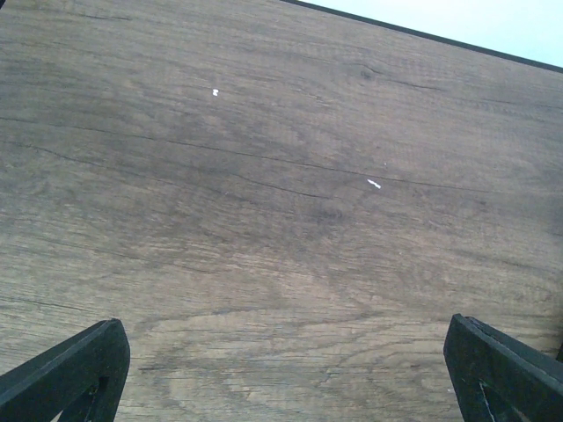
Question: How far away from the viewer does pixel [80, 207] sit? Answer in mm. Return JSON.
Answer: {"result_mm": 273}

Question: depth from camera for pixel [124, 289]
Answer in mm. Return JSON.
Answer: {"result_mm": 256}

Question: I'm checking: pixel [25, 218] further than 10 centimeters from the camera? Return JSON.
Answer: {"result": true}

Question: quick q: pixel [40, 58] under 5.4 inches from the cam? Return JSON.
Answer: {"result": false}

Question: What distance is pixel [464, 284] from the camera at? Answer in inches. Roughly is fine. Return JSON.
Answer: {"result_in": 13}

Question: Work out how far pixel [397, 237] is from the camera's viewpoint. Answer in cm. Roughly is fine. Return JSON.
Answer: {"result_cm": 32}

